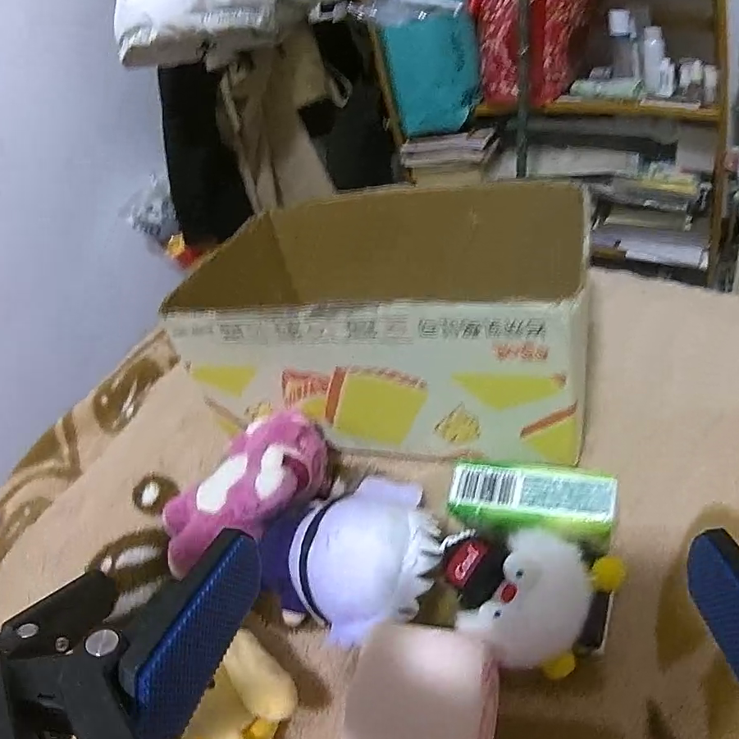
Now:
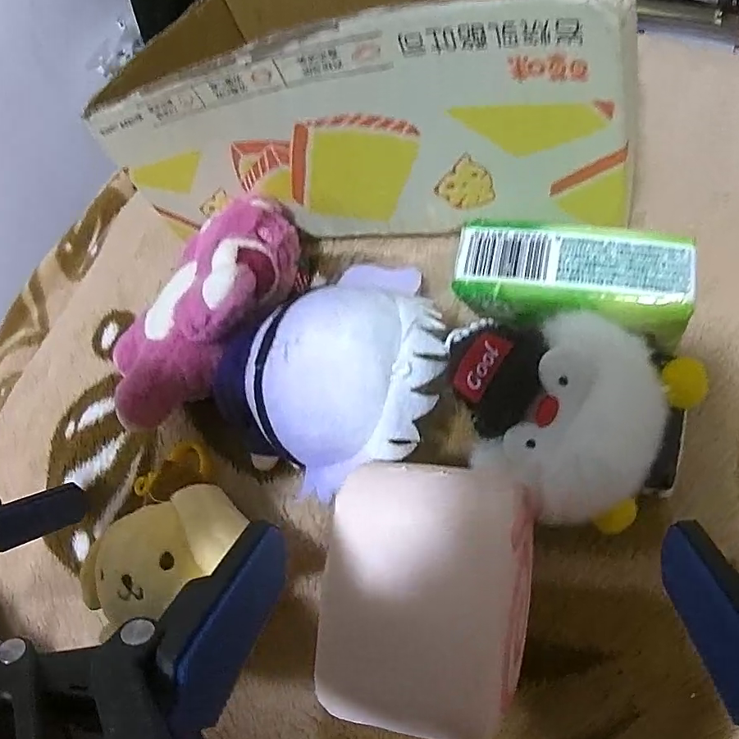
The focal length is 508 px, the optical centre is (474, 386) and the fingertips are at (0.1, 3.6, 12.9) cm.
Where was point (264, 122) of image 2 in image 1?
[311, 360]
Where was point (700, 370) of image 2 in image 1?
[620, 564]
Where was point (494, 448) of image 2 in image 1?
[471, 616]
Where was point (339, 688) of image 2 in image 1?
out of view
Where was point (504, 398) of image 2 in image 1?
[479, 584]
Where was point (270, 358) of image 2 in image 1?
[314, 545]
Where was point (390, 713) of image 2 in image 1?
out of view
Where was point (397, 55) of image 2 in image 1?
[416, 334]
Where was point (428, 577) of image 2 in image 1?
[422, 699]
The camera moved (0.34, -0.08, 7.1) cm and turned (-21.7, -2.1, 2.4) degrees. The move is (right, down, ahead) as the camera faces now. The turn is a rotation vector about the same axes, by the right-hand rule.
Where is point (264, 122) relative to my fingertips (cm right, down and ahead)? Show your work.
Match in image 1: (311, 360)
Lens distortion: too large to triangulate
Depth: about 16.9 cm
Right of the camera: about -8.3 cm
Down from the camera: about -10.5 cm
Offset = (right, down, depth) - fingertips = (-8.3, -10.5, 16.9) - (0.1, 3.6, 12.9) = (-8.4, -14.1, 4.0) cm
Is that point where the fingertips would close? no
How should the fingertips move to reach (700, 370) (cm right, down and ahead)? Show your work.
Match in image 1: (620, 564)
Lens distortion: significant, but it mostly cancels in the depth
Corrected for the turn = (620, 564) rotated by (21.7, 2.1, -2.4) degrees = (635, 359)
Disparity in x = 635 - 700 = -65 px
Pixels from centre = 635 - 474 = 161 px
Depth = (focal length * move right - pixels from centre * move ahead) / disparity = (508 * 0.34 - 161 * 7.1) / (-65) = (172.72 - 1143.1) / (-65) = -970.38 / (-65) = 14.9 cm
Right of the camera: about 7.1 cm
Down from the camera: about -0.5 cm
Offset = (right, down, depth) - fingertips = (7.1, -0.5, 14.9) - (0.1, 3.6, 12.9) = (7.0, -4.1, 2.0) cm
Is that point where the fingertips would close? no
